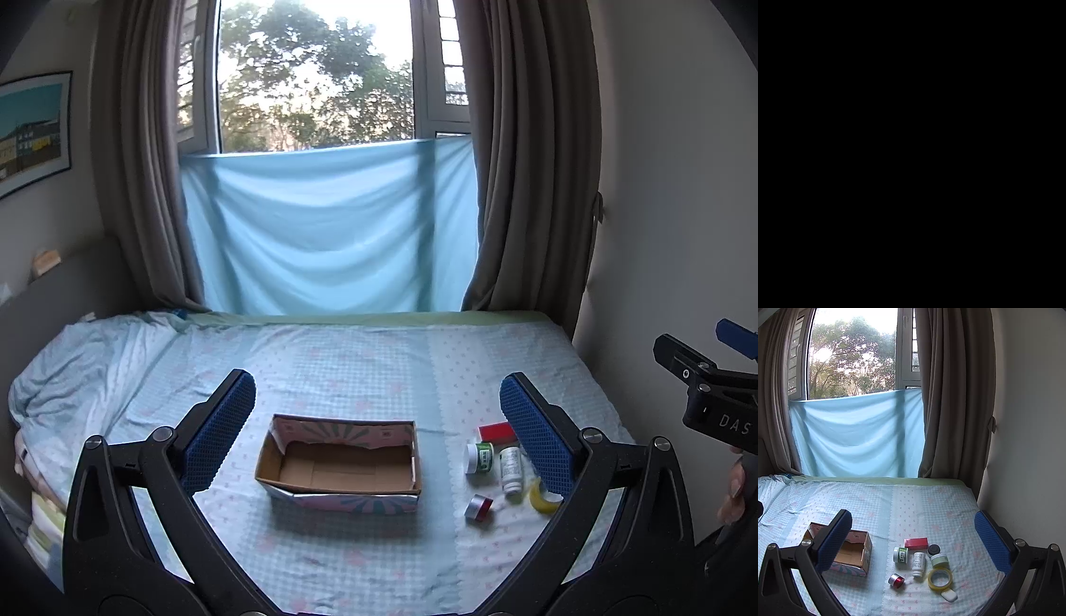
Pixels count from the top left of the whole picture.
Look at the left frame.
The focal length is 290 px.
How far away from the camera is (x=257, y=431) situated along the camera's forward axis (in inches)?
26.56

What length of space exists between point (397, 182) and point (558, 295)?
806mm

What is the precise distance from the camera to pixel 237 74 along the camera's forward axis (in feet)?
3.176

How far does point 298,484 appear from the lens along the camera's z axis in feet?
1.786

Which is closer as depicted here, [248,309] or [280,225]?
[280,225]

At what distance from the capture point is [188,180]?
111.1cm

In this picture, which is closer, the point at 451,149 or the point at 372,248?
the point at 451,149

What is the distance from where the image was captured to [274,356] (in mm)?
950

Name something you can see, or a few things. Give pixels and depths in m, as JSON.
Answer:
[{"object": "blue cloth", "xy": [327, 227], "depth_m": 1.195}, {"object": "open cardboard box", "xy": [339, 466], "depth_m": 0.591}, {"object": "bed", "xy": [360, 359], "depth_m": 0.942}]

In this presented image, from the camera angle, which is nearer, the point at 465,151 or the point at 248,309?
the point at 465,151

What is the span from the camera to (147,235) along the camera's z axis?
3.230 feet

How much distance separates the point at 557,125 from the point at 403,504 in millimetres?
1198

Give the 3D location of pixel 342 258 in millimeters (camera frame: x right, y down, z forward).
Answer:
(-157, -152, 1248)

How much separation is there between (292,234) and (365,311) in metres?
0.480

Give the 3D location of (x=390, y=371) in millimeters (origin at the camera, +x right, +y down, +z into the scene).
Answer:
(35, 244, 892)

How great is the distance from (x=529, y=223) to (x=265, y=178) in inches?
42.40

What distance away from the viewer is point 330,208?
3.822ft

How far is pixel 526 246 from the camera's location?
0.975 m
